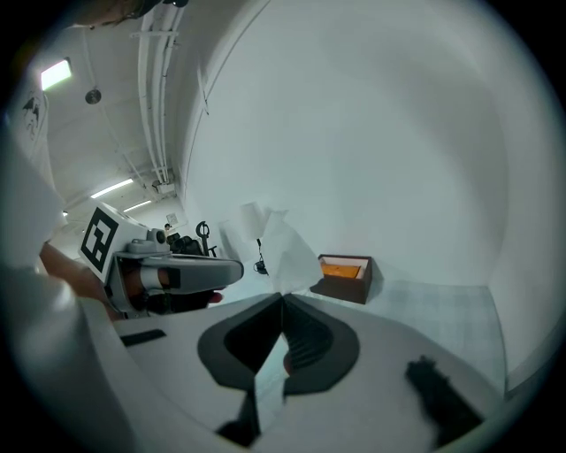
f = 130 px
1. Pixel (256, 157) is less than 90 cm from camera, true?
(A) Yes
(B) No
A
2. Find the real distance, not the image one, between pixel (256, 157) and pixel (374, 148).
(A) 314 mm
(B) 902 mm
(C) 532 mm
C
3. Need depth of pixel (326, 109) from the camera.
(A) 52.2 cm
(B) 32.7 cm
B
